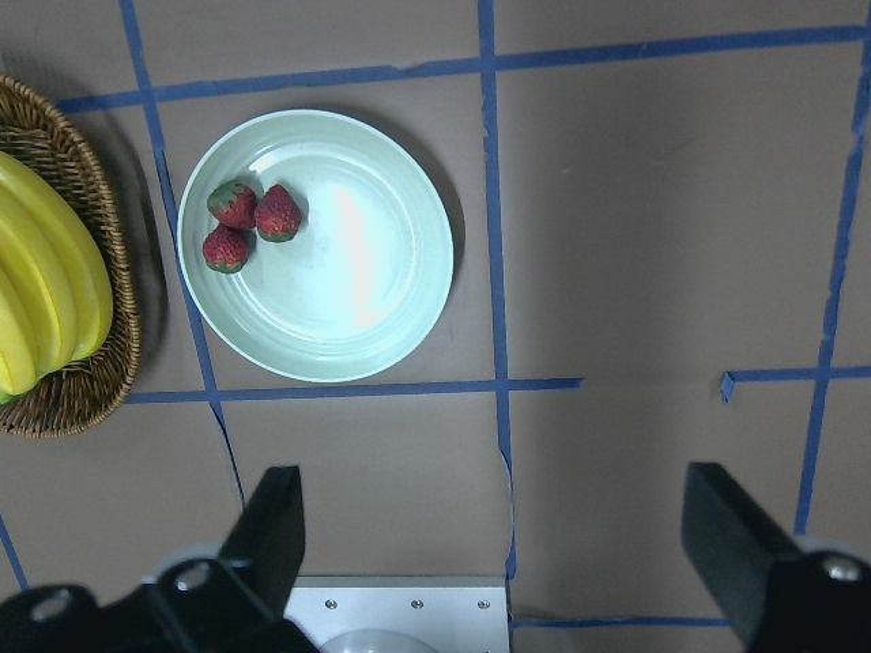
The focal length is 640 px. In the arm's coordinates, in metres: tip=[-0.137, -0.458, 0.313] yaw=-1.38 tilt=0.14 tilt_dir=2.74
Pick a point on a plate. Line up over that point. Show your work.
Plate: at (331, 305)
Spot straight below the gripper: (505, 238)
Offset right in the image ~ -0.131 m
Offset up in the image ~ -0.050 m
Image right, in the arm's axes = (cos(yaw), sin(yaw)) = (cos(-1.38), sin(-1.38)) = (0.190, -0.982)
Image up, in the arm's axes = (-sin(yaw), cos(yaw)) = (0.982, 0.190)
Move = offset right * image right + offset up * image up = -0.131 * (0.190, -0.982) + (-0.050) * (0.982, 0.190) = (-0.074, 0.119) m
Goal = tip + move = (-0.137, -0.458) + (-0.074, 0.119) = (-0.211, -0.339) m
Length of the move = sqrt((-0.074)**2 + 0.119**2) = 0.140 m
Lined up before moving (within 0.02 m)? 0.140 >= 0.02, so no
